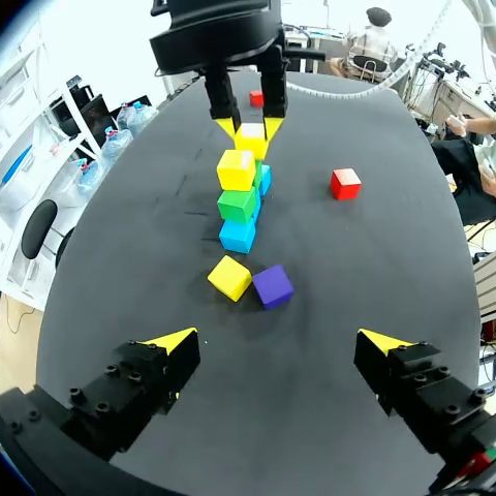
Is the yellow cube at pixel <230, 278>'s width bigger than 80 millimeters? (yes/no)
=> No.
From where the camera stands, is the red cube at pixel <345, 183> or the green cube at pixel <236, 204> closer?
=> The green cube.
